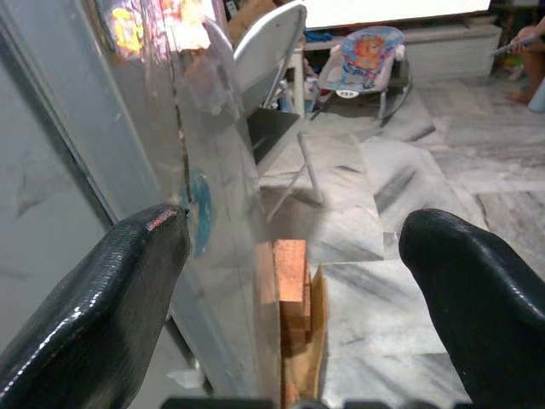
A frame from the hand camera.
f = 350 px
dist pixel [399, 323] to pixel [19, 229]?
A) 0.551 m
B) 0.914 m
B) 0.914 m
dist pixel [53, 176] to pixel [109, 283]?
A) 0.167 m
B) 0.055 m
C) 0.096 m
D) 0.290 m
A) 0.167 m
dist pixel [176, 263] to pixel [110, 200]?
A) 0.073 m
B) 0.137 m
B) 0.137 m
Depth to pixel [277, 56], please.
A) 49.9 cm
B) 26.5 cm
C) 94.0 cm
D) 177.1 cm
C) 94.0 cm
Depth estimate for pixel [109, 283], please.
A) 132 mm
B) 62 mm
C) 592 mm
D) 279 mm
B) 62 mm
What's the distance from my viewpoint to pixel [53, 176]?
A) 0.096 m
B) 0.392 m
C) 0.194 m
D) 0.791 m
C) 0.194 m
